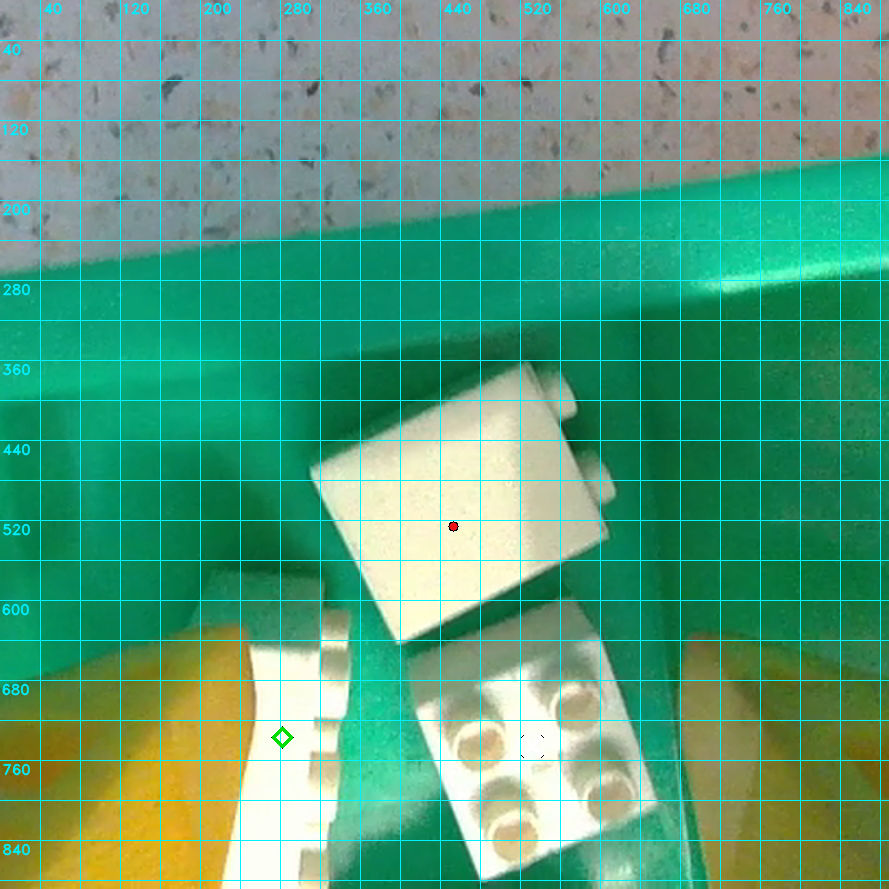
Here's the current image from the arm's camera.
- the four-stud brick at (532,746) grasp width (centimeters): 3.2
